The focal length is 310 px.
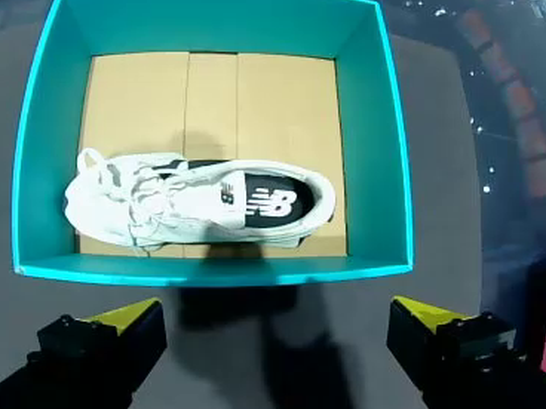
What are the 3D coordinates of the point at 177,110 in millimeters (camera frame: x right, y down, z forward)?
(-122, -119, 376)

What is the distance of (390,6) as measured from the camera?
0.477 meters

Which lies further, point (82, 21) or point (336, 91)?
point (336, 91)

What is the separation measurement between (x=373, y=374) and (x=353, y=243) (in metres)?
0.211

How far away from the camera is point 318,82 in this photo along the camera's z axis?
0.419 metres

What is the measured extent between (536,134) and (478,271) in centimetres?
40.2

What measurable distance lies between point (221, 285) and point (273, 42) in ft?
1.027

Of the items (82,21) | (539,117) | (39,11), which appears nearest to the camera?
(82,21)

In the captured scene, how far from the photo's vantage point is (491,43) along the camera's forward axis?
1.776 feet

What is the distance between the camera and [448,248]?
1.482ft

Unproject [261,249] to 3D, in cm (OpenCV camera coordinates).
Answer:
(-1.4, 5.5, 38.2)

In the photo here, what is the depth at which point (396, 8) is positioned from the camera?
48.0 centimetres

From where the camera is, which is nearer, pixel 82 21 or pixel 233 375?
pixel 82 21

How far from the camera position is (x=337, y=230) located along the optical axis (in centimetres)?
40.8

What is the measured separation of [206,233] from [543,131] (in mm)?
817

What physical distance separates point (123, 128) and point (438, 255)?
49.3cm

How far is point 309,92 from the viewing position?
1.361 ft

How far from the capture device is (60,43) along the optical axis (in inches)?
9.92

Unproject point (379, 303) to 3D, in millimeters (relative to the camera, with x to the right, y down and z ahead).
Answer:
(150, 142, 416)

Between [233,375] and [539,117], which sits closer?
[233,375]

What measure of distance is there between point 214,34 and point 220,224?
0.802ft

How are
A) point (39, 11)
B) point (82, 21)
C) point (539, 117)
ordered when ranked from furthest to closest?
point (539, 117)
point (39, 11)
point (82, 21)

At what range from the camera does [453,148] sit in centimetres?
47.3
